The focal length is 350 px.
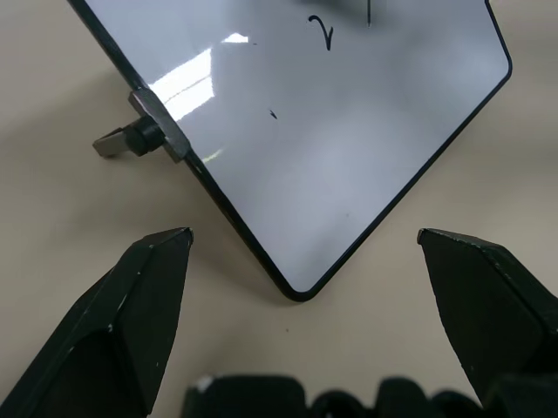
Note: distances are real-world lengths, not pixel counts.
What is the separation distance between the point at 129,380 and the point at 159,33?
0.430 ft

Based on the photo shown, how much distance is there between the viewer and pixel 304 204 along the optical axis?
17.2 centimetres

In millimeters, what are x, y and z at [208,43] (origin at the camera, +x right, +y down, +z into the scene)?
(-30, -74, 150)

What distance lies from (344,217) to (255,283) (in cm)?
5.9

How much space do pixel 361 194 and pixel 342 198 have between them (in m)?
0.014

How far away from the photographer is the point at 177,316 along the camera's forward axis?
0.090 meters

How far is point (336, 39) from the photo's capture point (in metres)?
0.184

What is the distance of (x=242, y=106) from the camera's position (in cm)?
15.7

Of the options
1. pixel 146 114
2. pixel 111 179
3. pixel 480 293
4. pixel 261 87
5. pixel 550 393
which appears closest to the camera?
pixel 550 393

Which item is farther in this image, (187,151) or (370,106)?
(370,106)

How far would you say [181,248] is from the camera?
9.7cm

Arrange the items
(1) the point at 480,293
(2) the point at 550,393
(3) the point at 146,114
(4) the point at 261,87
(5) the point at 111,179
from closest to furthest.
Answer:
(2) the point at 550,393 → (1) the point at 480,293 → (3) the point at 146,114 → (4) the point at 261,87 → (5) the point at 111,179

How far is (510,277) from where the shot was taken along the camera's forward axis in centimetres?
6.8

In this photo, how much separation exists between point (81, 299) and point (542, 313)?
0.278 feet

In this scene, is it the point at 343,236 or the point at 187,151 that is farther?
the point at 343,236

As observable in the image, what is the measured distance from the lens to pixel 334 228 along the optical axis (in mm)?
181

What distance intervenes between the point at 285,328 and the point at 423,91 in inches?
6.60

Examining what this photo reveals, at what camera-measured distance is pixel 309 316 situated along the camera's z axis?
0.567 ft

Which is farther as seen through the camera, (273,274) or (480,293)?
(273,274)

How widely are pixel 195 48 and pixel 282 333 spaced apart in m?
0.137

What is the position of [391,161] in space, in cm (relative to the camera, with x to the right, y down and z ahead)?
(6.7, -3.0, 20.1)

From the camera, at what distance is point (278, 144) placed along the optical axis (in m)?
0.166

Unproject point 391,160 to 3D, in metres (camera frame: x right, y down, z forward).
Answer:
(0.067, -0.030, 0.201)
